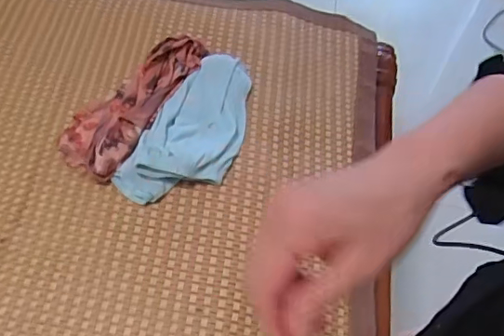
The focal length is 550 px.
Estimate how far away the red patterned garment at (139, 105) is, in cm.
87.1
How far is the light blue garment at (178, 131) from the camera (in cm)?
85.2
